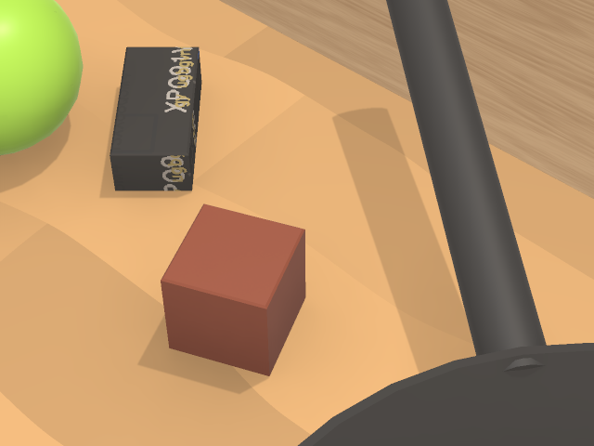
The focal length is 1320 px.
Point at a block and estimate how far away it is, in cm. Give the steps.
Position in the image: (235, 289)
Edges: (213, 359), (253, 216)
Size in pixels = sqrt((253 - 213)**2 + (359 - 216)**2) = 148 px
Real size ~ 5.0 cm
Distance = focal length * real size / size in pixels = 1320 * 5.0 / 148 = 44.6 cm
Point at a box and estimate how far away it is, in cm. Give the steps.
Position in the image: (157, 120)
Edges: (116, 115), (198, 122)
Size in pixels = sqrt((198 - 116)**2 + (122 - 115)**2) = 82 px
Real size ~ 3.2 cm
Distance = focal length * real size / size in pixels = 1320 * 3.2 / 82 = 51.5 cm
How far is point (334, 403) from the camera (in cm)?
43.7
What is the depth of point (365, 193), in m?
0.51
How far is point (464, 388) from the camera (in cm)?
39.3
